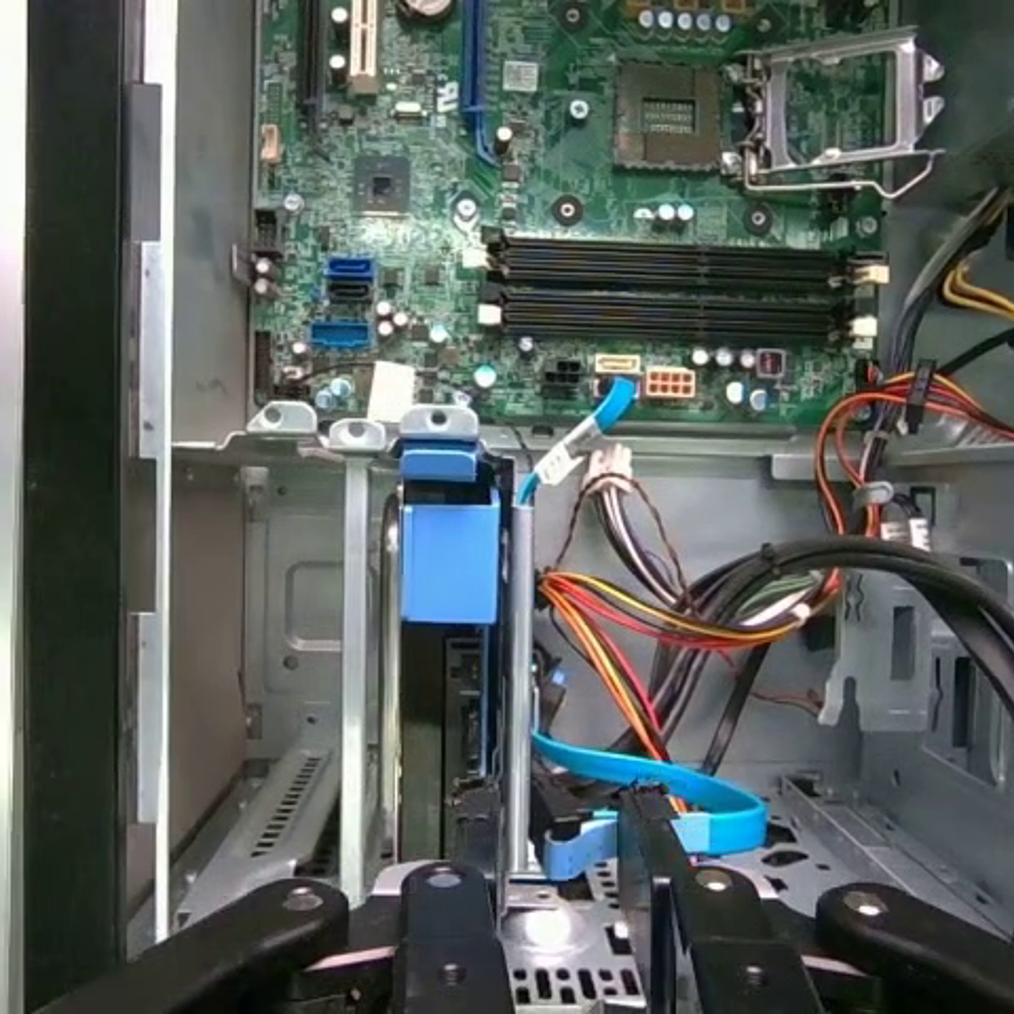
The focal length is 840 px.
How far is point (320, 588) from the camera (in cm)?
33.6
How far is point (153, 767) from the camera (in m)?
0.172
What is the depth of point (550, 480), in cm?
27.4
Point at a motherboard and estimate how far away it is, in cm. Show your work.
Position in the image: (508, 220)
Opposite edges: (254, 213), (881, 213)
Span in pixels = 881 - 254 = 627 px
True span ≈ 24.2 cm
Distance = focal length * true span / span in pixels = 840 * 24.2 / 627 = 32.4 cm
